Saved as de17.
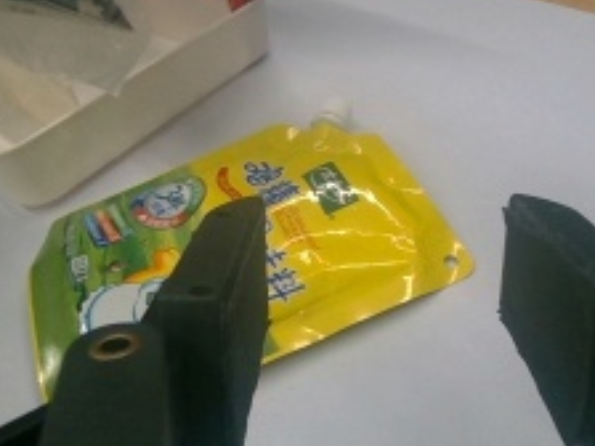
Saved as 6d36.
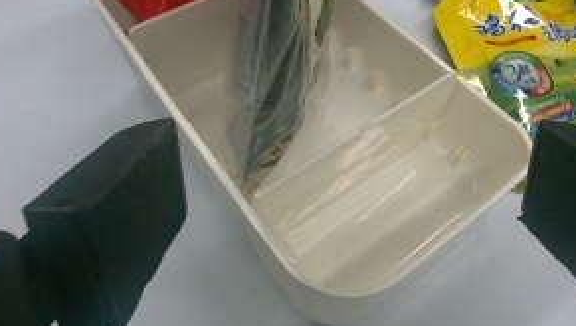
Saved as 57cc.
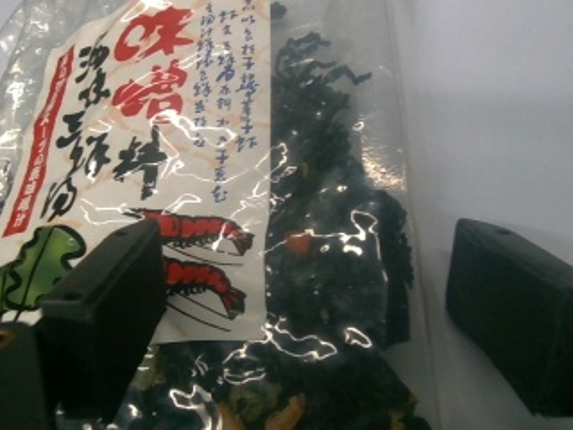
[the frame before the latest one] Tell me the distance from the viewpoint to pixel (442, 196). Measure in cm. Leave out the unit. 24
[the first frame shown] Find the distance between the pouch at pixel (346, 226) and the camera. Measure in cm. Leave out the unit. 29
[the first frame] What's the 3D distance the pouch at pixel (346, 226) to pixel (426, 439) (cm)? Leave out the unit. 11
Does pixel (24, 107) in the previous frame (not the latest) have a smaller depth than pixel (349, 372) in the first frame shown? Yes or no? no
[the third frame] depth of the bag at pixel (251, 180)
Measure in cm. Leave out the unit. 10
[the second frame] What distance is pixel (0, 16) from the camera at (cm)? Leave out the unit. 34
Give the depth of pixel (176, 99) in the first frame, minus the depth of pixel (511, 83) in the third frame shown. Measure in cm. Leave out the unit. 27
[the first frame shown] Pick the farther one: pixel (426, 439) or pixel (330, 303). pixel (330, 303)
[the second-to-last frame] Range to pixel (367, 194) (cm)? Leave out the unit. 24
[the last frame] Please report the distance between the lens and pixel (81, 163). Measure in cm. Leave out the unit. 12
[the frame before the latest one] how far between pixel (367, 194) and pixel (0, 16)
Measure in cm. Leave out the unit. 31
